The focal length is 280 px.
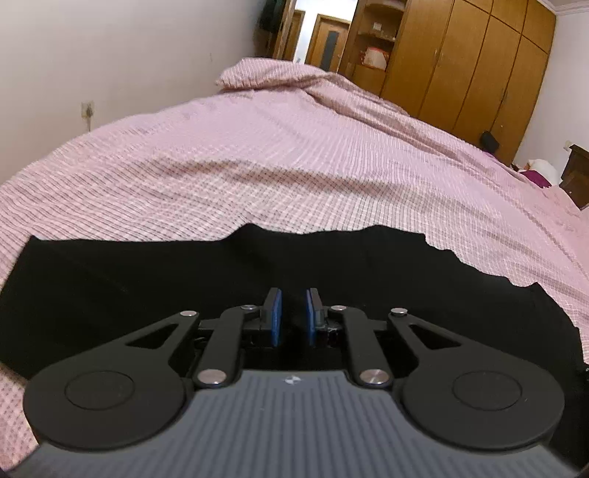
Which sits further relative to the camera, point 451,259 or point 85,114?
point 85,114

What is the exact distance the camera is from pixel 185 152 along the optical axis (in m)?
0.370

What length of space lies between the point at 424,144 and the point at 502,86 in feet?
7.635

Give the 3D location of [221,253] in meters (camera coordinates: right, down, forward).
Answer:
(-0.062, 0.018, 0.233)

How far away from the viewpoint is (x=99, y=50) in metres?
0.935

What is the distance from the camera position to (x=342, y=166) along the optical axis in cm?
46.5

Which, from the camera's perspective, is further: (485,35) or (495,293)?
(485,35)

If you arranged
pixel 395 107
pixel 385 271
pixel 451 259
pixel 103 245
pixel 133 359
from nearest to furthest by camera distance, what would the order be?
pixel 133 359
pixel 103 245
pixel 385 271
pixel 451 259
pixel 395 107

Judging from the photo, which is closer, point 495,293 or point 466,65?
point 495,293

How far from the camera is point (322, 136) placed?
58.9 centimetres

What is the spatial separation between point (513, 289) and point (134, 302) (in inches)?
18.45

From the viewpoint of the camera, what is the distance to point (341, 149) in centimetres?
54.4

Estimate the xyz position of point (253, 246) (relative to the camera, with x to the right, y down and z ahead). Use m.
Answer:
(-0.035, 0.011, 0.236)

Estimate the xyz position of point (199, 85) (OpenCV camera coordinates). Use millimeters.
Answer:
(-790, -1233, 1971)

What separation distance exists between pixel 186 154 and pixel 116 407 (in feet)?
1.228

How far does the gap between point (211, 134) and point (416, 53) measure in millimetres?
2611

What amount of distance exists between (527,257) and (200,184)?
1.989 feet

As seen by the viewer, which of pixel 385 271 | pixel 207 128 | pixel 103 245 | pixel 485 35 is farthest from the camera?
pixel 485 35

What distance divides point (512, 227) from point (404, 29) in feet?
8.214

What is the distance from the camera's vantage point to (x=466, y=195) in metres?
0.575

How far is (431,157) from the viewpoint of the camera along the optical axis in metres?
0.776

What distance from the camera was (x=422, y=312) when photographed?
24.0 centimetres

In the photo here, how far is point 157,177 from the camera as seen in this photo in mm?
313
